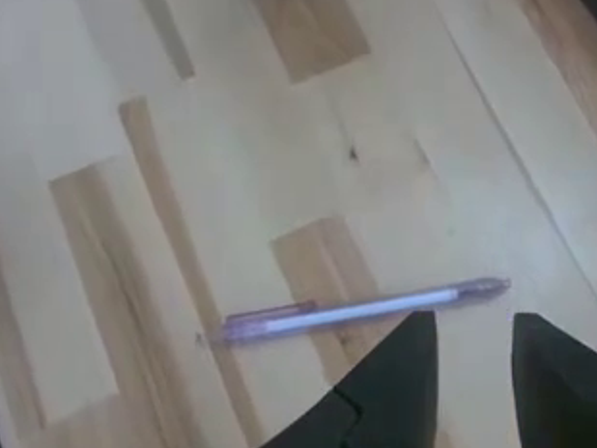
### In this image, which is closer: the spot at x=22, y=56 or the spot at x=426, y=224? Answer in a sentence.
When the spot at x=22, y=56 and the spot at x=426, y=224 are compared by distance to the camera, the closer is the spot at x=426, y=224.

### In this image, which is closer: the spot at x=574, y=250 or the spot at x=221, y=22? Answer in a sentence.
When the spot at x=574, y=250 and the spot at x=221, y=22 are compared by distance to the camera, the closer is the spot at x=574, y=250.

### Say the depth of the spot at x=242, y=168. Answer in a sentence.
Looking through the camera, the spot at x=242, y=168 is about 33 cm away.

